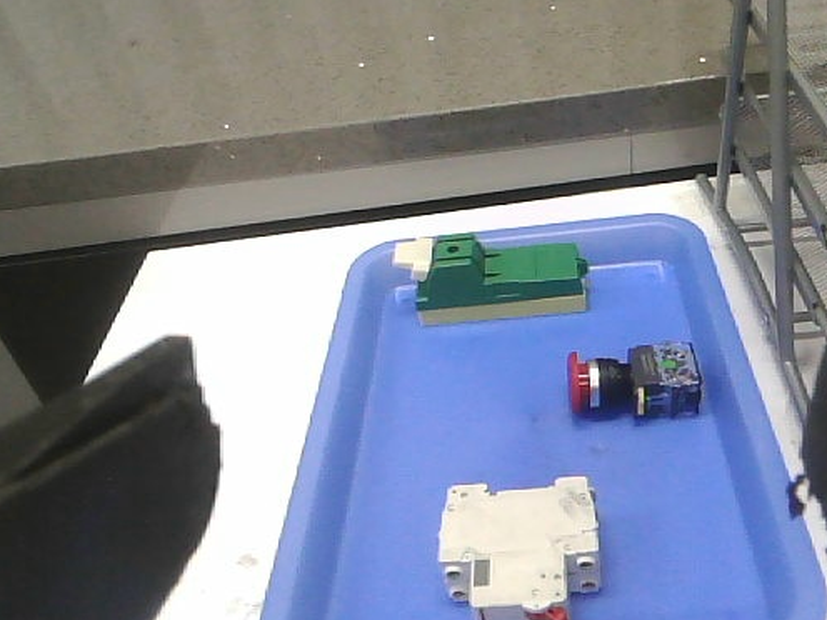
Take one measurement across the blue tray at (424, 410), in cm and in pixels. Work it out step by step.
Physical size ≈ 25.5 cm
Opposite edges: (309, 434), (772, 434)
Apparent size = 772 − 309 = 463 px
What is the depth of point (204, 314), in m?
0.617
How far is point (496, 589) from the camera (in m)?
0.372
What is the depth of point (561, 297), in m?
0.559
